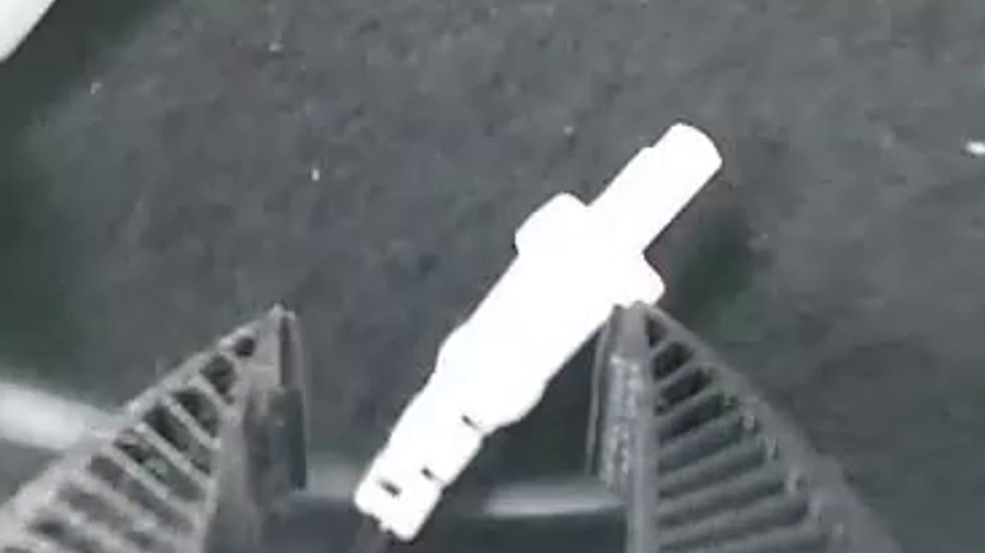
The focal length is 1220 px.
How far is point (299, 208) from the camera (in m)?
0.158
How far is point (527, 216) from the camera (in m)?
0.149
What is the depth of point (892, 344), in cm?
13.5
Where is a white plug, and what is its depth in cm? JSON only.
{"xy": [581, 267], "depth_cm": 12.8}
